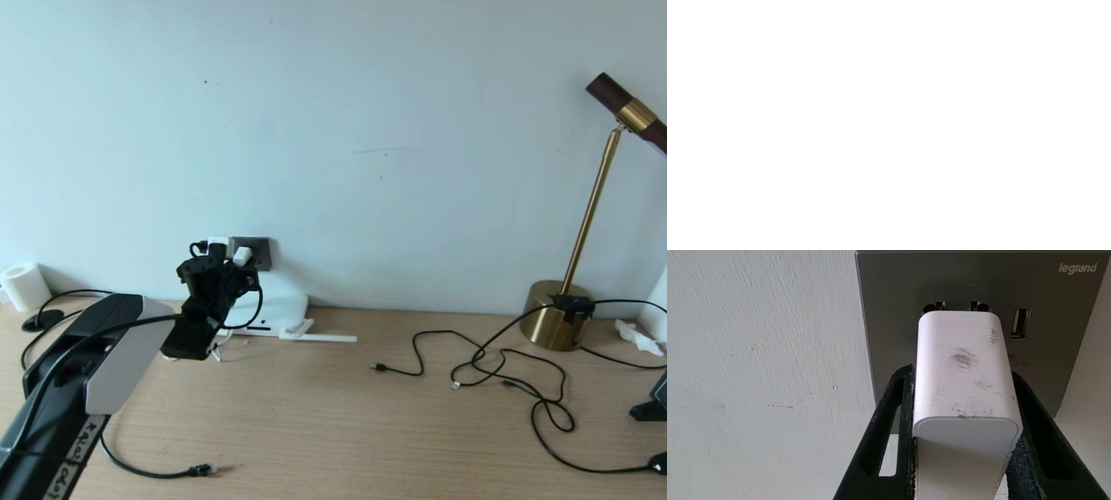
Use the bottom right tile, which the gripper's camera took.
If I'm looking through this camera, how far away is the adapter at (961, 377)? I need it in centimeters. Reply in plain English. 9.9 centimeters.
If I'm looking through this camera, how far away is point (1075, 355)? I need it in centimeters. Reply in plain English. 13.9 centimeters.
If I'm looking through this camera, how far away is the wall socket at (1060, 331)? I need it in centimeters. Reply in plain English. 13.2 centimeters.
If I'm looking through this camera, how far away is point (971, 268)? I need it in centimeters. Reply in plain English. 12.2 centimeters.
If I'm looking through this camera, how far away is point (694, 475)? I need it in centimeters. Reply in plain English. 24.2 centimeters.
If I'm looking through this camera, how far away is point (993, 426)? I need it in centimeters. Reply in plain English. 9.0 centimeters.
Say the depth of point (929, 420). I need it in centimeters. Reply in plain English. 9.1 centimeters from the camera.
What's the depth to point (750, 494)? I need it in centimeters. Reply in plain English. The camera is 24.9 centimeters from point (750, 494).
